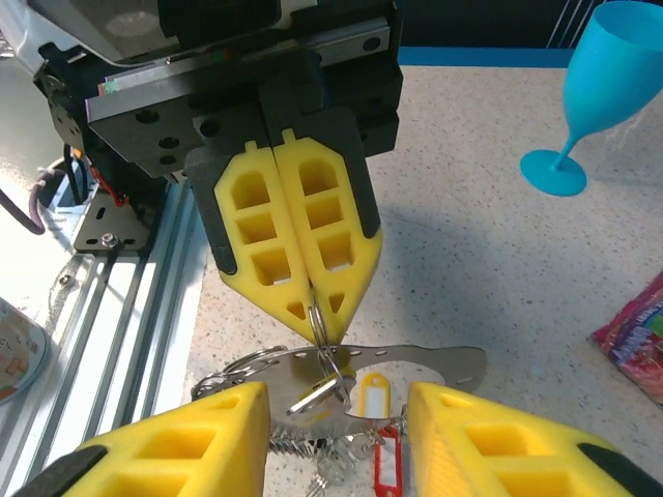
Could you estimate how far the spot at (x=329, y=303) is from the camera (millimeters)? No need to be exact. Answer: ~124 millimeters
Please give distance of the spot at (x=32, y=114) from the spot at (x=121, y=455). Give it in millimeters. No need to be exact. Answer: ~602 millimeters
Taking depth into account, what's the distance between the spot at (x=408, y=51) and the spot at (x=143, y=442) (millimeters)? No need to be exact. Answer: ~671 millimeters
